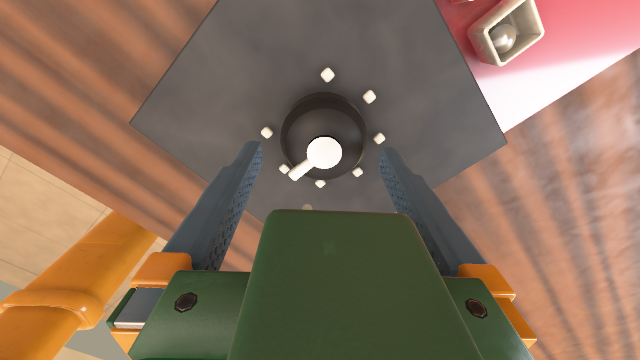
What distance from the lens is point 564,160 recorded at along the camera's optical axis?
0.868ft

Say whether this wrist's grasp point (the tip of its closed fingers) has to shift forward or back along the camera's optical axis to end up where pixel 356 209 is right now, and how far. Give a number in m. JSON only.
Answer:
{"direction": "forward", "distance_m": 0.070}

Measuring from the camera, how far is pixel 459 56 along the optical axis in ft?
0.548

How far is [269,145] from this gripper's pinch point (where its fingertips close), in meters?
0.056

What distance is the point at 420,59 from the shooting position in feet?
0.551

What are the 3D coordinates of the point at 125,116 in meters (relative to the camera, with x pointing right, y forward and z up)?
(-0.190, 0.236, 0.062)

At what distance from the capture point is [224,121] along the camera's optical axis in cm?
19.0

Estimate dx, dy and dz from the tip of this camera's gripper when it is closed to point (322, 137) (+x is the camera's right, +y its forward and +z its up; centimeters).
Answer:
(0.1, -0.8, 1.1)

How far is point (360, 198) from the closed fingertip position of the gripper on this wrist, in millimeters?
81

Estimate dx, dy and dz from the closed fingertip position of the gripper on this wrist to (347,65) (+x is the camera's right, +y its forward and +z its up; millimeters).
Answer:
(18, 2, 63)

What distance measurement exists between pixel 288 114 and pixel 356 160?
0.194ft

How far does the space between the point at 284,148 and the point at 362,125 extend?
0.058 meters

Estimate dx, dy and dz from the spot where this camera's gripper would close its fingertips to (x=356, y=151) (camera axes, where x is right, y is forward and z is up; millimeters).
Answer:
(25, 4, 3)

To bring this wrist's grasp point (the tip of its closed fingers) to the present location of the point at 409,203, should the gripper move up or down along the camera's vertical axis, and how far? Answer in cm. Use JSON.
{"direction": "down", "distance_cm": 2.8}

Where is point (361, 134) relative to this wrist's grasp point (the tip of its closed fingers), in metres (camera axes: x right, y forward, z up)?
(0.028, 0.001, 0.015)

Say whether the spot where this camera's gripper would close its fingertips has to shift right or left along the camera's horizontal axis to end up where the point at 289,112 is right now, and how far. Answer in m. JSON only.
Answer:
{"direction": "left", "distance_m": 0.023}

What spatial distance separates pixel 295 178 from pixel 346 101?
66 mm

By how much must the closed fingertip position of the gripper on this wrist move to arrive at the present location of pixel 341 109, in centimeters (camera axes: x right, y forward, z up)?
(1.3, -0.6, 3.0)

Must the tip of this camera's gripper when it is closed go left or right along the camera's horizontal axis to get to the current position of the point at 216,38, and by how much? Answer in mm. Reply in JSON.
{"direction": "left", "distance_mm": 70}

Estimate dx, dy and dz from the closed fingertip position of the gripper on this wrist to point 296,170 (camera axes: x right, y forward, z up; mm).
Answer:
(-18, 7, -10)
